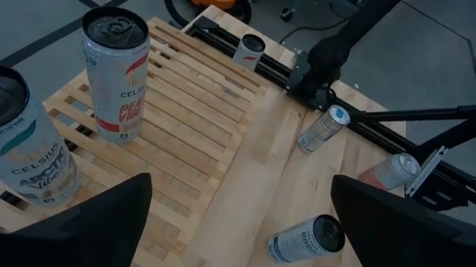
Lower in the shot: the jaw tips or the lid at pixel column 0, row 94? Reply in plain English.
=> The jaw tips are lower in the shot.
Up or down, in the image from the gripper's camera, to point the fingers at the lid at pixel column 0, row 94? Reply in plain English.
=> Up from the camera's view.
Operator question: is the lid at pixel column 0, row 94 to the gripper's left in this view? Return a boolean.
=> True
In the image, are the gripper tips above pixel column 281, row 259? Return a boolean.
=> True.
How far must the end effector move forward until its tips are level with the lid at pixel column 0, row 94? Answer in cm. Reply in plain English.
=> Approximately 6.4 centimeters.
